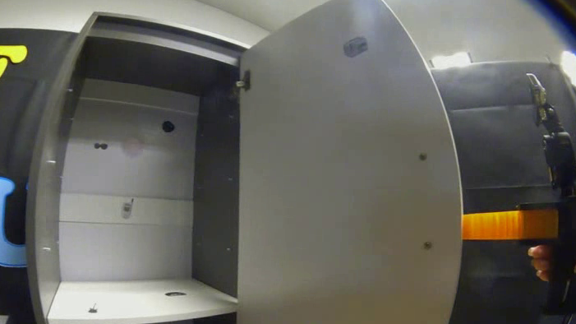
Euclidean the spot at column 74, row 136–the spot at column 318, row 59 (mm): 602
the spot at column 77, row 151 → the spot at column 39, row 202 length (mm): 344
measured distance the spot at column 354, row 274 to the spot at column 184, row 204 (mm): 537
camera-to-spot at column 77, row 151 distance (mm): 509
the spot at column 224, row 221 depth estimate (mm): 527
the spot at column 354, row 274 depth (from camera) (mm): 279
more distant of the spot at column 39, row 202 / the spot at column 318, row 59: spot at column 318, row 59
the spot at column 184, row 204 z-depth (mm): 670
